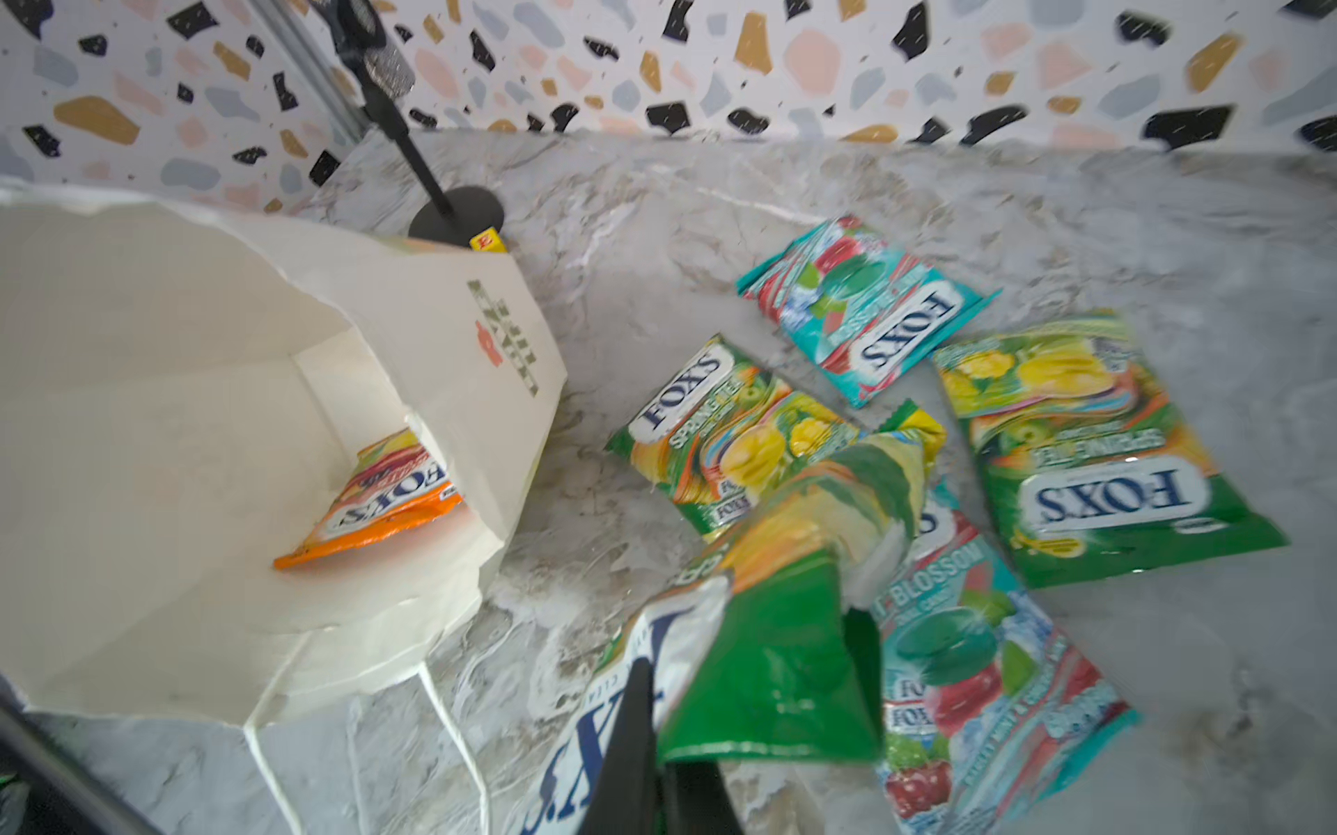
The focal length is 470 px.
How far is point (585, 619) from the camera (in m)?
0.321
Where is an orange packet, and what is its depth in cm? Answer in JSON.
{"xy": [397, 494], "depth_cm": 29.1}
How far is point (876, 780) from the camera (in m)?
0.254
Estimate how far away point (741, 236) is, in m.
0.465
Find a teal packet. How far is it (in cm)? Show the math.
Location: (865, 308)
Opposite edges: (806, 234), (928, 353)
Size in pixels = sqrt((928 - 806)^2 + (353 - 234)^2) = 170 px
True size: about 13.8 cm
Distance from the camera = focal length * true size / size in pixels = 470 * 13.8 / 170 = 38.2 cm
